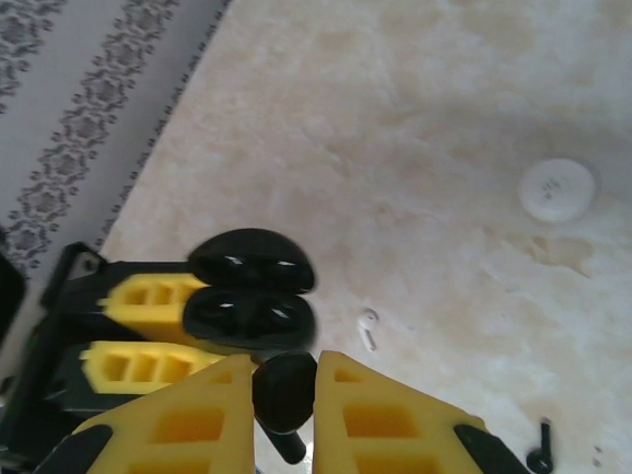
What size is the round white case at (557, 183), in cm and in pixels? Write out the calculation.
Physical size: about 4.9 cm
Endpoints: (557, 159), (557, 222)
Size in the image = 222 - 159 = 63 px
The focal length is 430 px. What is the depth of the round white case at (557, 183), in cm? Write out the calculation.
Depth = focal length * physical size / size in the image = 430 * 4.9 / 63 = 33.4 cm
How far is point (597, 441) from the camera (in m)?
0.27
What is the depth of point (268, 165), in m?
0.50
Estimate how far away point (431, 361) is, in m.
0.34
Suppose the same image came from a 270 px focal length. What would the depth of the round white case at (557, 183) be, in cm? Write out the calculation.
Depth = focal length * physical size / size in the image = 270 * 4.9 / 63 = 21.0 cm
